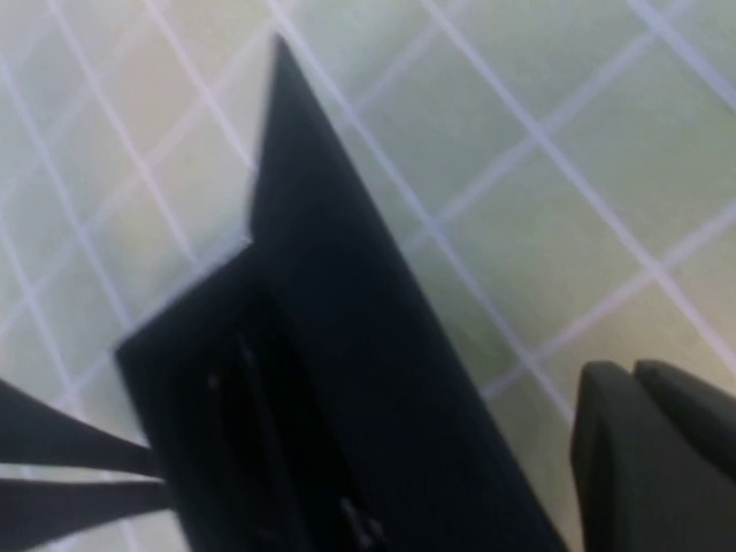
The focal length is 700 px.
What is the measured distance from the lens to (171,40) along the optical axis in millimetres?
267

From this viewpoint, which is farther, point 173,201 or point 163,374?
point 173,201

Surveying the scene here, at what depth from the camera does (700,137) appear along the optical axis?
0.174 meters

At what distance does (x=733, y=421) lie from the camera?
0.280 feet

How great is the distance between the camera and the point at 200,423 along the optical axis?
0.200 m

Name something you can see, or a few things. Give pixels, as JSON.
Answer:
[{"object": "flap lid", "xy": [346, 323]}]

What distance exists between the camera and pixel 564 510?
0.182 metres

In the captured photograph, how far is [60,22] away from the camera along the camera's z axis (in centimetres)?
30.0

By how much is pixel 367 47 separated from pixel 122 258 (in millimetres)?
123

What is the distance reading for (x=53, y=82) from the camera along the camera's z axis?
0.299 meters

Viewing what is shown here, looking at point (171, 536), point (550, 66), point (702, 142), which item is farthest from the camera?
point (171, 536)

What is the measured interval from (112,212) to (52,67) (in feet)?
0.255

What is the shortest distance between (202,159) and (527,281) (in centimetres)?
12.9

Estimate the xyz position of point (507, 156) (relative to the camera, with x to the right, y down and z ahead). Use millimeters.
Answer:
(40, -38, 198)

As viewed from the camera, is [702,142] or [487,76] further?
[487,76]

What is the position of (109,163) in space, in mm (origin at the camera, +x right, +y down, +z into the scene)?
(-101, -50, 278)

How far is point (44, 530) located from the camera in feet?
0.600
